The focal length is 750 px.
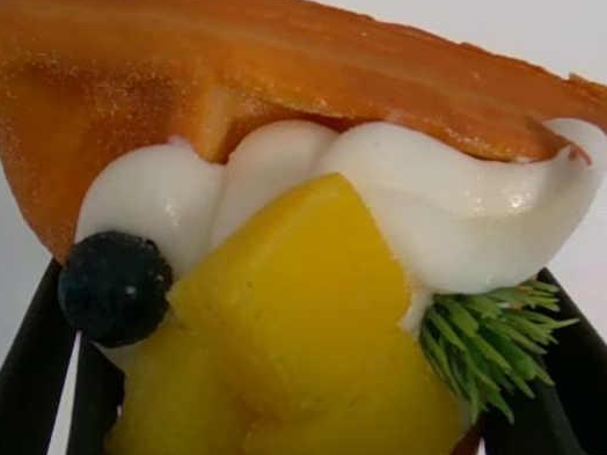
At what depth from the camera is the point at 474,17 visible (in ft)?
0.779

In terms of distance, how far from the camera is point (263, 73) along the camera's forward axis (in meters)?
0.093

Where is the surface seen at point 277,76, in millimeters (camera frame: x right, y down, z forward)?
(-3, -18, 93)

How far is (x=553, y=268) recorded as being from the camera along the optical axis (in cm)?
24.3

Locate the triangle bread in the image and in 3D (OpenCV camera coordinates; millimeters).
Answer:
(227, 116), at (-10, -14, 93)

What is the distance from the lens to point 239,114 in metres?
0.094

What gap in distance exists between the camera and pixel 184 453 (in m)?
0.090

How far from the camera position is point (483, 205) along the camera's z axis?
0.297ft

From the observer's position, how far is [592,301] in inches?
9.59

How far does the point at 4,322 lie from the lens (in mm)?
256
